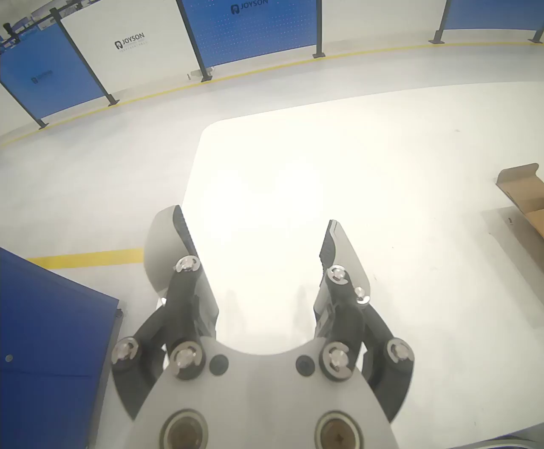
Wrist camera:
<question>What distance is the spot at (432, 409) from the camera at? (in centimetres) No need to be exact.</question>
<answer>The camera is 16 centimetres from the spot at (432, 409).</answer>
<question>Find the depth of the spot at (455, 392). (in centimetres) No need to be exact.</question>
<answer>It's about 16 centimetres away.</answer>
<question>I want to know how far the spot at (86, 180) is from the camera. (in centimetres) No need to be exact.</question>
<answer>Estimated at 196 centimetres.</answer>
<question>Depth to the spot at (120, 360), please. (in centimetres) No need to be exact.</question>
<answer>Maybe 7 centimetres.</answer>
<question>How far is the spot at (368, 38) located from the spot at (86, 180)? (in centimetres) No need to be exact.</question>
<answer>It's about 359 centimetres.</answer>
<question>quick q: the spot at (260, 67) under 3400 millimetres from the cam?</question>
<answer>Yes.</answer>
